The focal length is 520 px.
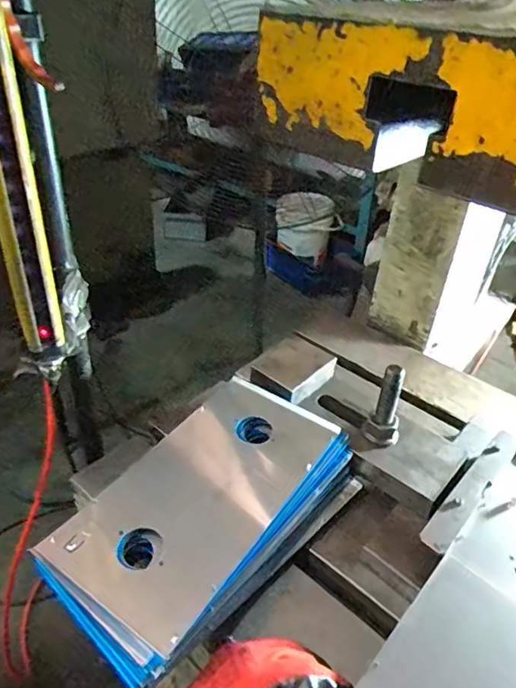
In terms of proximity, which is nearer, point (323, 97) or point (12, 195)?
point (323, 97)

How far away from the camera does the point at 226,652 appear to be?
0.41 metres

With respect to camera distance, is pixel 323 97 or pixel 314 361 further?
pixel 314 361

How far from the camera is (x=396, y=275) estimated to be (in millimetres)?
809

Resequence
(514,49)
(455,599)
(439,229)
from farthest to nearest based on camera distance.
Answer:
(439,229), (455,599), (514,49)

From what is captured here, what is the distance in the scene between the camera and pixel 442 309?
0.80 metres

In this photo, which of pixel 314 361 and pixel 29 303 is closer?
pixel 29 303

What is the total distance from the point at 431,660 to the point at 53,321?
17.13 inches

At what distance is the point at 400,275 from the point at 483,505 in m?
0.39

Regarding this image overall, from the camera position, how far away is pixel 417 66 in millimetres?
217

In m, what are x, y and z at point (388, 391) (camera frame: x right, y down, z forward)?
(0.137, 0.050, 0.552)

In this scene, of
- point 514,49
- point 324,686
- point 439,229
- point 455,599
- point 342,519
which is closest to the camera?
point 514,49

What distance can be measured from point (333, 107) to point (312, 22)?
3.8 centimetres

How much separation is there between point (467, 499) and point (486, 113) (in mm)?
416

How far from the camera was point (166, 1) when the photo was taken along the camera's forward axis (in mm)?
1144

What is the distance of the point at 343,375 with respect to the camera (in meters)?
0.66

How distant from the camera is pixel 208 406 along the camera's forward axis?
1.979 feet

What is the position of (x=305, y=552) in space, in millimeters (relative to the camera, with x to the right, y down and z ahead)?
(46, 204, 518)

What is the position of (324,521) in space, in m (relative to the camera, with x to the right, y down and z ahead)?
(0.068, 0.182, 0.539)

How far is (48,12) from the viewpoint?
0.47m

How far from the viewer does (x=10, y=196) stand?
1.408 feet

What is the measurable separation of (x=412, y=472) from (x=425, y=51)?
436 mm

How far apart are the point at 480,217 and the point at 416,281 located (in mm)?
124
